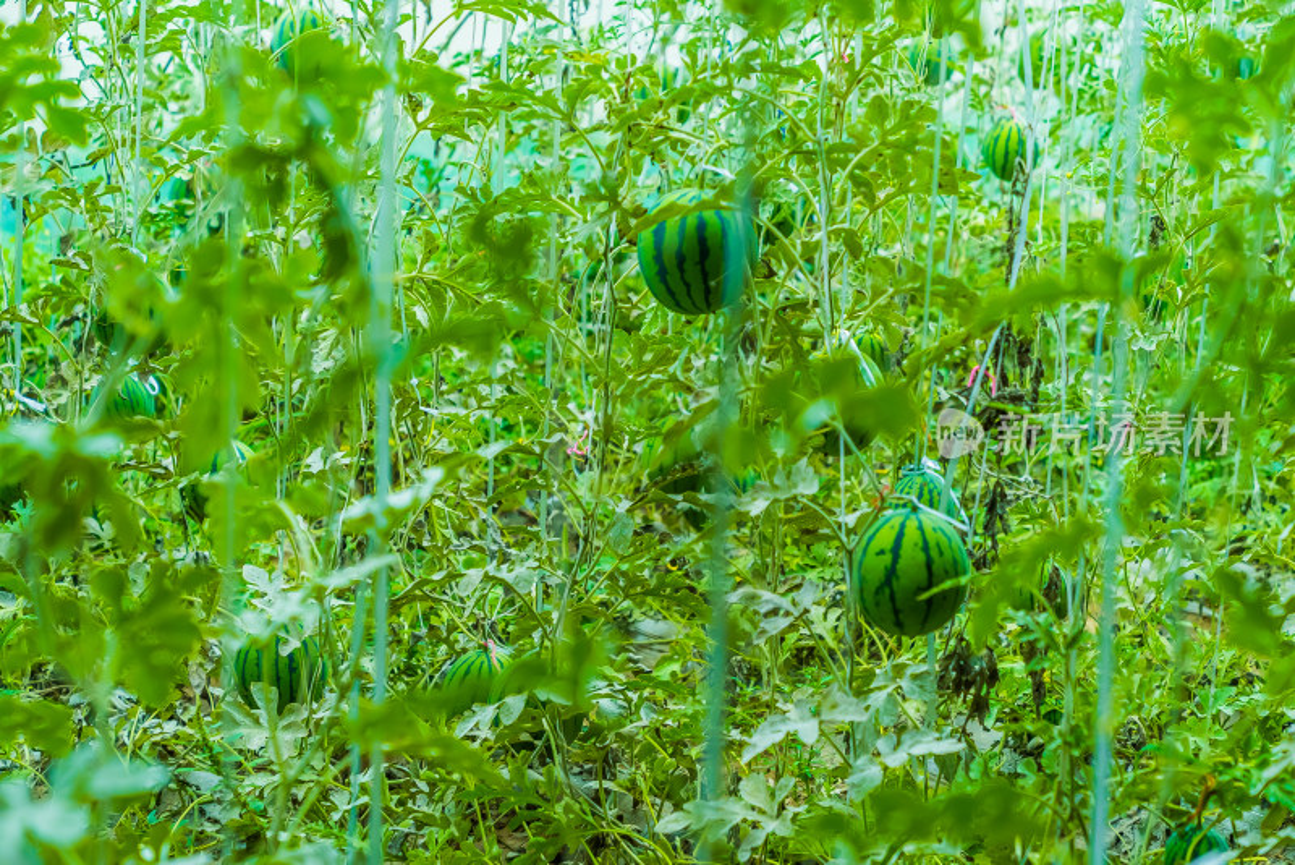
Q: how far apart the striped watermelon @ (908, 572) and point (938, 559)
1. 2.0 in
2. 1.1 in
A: 1
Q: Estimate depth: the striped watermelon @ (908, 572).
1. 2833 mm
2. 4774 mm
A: 1
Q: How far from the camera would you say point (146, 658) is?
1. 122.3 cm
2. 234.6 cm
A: 2
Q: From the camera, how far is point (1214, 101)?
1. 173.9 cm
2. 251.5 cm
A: 2
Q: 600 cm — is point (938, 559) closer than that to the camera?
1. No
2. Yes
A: 2
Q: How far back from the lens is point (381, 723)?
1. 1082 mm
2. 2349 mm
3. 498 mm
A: 2
